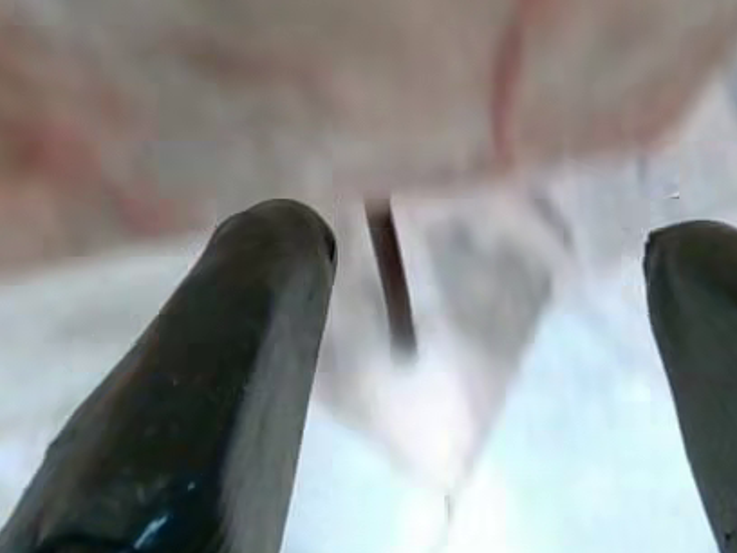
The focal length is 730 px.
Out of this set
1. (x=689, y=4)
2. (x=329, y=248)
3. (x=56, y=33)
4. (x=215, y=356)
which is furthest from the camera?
(x=689, y=4)

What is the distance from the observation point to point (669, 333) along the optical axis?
0.288 ft

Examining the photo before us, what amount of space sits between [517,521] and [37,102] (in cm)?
55.5

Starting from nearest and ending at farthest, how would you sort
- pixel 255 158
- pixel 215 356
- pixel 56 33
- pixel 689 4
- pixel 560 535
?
pixel 215 356, pixel 56 33, pixel 689 4, pixel 255 158, pixel 560 535

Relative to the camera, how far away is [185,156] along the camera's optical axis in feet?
1.29

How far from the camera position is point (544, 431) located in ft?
2.34

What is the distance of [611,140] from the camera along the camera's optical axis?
478 mm

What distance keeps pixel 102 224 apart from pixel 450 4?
0.848 ft

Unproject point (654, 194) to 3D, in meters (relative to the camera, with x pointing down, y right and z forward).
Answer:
(-0.092, 0.320, 0.778)

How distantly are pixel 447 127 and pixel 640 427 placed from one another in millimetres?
442

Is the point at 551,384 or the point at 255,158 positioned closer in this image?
the point at 255,158

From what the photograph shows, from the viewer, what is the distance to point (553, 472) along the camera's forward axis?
27.67 inches

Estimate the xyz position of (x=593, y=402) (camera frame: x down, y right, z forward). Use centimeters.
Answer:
(12.6, 22.6, 72.0)

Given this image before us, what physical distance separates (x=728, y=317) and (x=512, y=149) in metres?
0.40

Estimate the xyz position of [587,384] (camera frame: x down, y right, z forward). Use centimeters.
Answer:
(10.8, 22.2, 72.4)

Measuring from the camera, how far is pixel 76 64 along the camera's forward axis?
1.000 ft

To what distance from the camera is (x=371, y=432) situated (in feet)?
2.35

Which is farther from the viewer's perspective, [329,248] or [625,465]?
[625,465]

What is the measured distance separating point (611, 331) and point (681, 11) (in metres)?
0.45

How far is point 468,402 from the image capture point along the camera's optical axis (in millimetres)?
722

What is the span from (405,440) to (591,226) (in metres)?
0.30

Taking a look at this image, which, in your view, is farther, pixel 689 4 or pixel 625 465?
pixel 625 465

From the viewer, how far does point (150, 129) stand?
360mm
